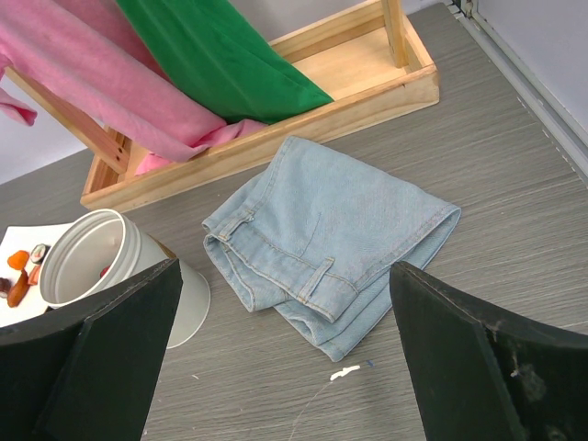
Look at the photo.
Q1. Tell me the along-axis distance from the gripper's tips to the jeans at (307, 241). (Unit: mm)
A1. 177 mm

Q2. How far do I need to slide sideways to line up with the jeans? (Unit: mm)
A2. right by 23 mm

